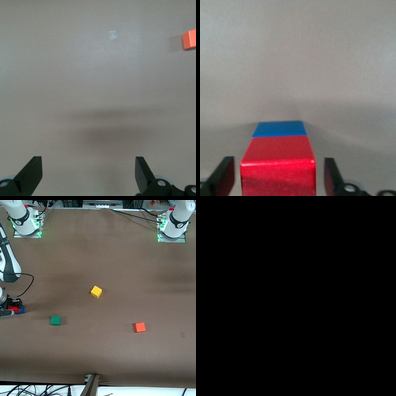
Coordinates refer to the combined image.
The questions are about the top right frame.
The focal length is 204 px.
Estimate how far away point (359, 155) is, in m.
0.230
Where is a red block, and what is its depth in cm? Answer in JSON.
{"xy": [277, 173], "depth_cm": 12.9}
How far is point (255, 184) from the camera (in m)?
0.129
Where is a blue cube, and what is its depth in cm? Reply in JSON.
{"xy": [280, 129], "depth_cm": 19.2}
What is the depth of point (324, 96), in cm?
22.1
